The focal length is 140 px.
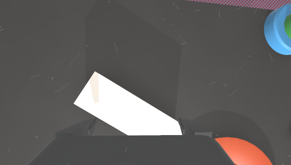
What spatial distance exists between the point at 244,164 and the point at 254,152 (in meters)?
0.03

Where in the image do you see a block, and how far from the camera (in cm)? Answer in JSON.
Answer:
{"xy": [124, 109], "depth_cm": 17.0}

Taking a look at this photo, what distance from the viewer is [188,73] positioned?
0.23m

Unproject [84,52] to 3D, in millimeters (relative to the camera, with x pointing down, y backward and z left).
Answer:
(-46, -215, 96)

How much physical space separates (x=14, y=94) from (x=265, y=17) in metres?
0.44

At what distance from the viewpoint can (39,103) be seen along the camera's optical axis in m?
0.20

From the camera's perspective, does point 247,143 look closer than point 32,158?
No

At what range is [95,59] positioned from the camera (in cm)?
21.6

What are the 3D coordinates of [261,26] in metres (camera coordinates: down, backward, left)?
(-0.104, -0.255, -0.215)

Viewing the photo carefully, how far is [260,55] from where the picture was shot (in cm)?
25.2

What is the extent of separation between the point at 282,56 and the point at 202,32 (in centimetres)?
16.3

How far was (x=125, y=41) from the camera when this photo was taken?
224mm

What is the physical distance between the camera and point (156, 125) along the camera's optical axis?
0.17m

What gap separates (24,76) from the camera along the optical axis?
0.20 meters

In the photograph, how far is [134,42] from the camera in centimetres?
22.6

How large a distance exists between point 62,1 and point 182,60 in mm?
213

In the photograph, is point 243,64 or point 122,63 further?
point 243,64

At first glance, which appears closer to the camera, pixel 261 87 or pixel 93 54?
pixel 93 54
